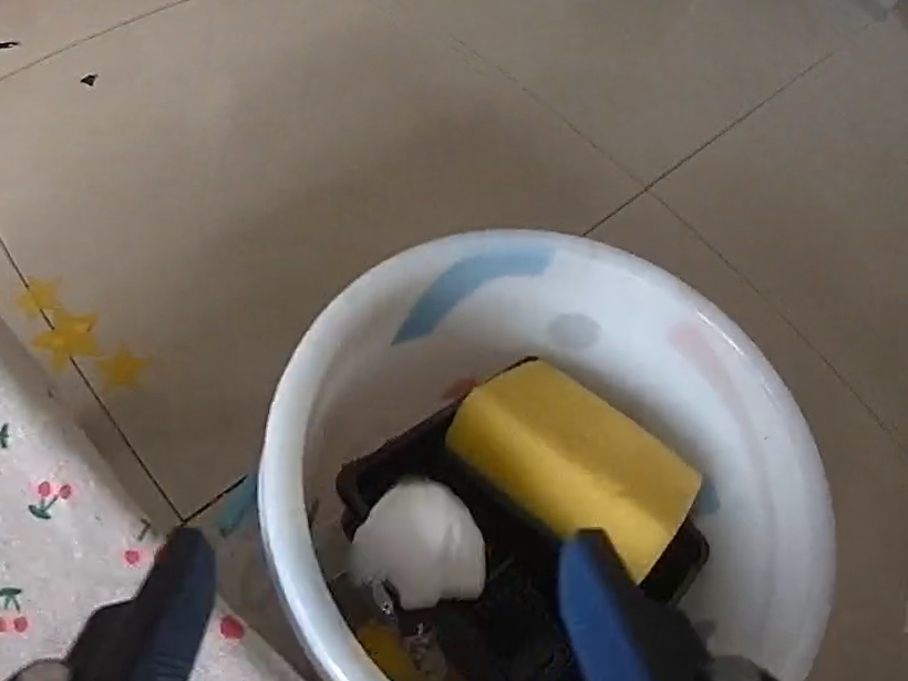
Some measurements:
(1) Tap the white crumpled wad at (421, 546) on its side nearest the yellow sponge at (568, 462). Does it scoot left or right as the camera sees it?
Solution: Left.
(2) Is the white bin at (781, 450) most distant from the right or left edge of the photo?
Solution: Left.
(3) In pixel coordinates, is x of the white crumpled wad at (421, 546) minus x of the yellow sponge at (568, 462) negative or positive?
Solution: Negative.
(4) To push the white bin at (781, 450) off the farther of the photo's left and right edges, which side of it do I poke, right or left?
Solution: Right.
